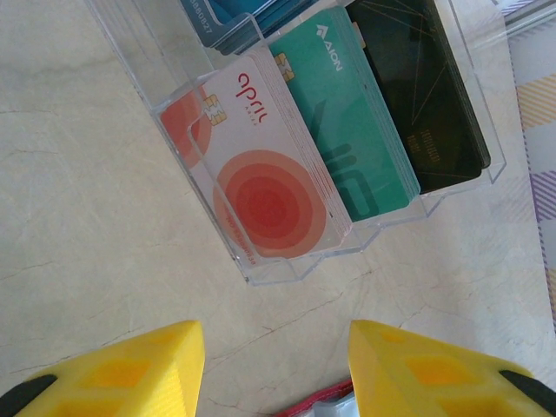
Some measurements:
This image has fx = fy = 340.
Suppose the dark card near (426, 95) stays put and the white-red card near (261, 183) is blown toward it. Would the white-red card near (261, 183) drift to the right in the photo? yes
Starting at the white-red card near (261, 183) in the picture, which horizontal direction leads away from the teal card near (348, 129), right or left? left
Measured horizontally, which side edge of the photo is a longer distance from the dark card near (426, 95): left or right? left
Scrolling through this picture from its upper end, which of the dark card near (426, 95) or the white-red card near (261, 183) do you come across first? the dark card
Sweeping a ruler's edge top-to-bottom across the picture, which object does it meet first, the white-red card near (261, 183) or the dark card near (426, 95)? the dark card
